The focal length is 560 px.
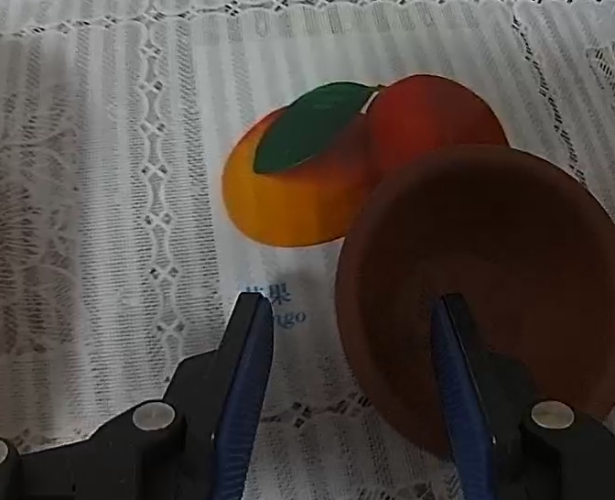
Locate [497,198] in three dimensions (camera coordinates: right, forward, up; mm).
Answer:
(45, 129, 12)

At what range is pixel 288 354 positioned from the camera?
136mm

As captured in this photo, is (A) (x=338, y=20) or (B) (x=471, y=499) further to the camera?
(A) (x=338, y=20)

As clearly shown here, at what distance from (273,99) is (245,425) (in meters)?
0.095

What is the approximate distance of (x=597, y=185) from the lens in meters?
0.158

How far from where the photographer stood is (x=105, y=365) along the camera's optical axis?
13.1 centimetres

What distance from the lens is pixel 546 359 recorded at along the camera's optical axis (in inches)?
4.99

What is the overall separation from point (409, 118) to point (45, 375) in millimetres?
122

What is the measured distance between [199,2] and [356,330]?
0.116 m

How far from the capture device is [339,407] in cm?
13.3

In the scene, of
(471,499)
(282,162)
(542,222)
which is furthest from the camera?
(282,162)

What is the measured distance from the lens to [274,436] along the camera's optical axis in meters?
0.130

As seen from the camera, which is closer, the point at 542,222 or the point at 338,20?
the point at 542,222

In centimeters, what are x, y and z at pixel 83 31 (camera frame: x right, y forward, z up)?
(-7.1, 15.7, 6.6)

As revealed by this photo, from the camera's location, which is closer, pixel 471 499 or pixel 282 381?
pixel 471 499

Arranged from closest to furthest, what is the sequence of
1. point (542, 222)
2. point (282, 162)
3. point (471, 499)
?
point (471, 499) → point (542, 222) → point (282, 162)

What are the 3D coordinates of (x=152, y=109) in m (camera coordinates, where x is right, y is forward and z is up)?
(-0.044, 0.152, 0.038)

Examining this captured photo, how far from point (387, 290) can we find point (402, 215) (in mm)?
18

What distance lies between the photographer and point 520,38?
17.3 centimetres

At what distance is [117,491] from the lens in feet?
0.224

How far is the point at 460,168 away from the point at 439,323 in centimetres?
3.8

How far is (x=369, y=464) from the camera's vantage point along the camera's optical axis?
13.0 cm
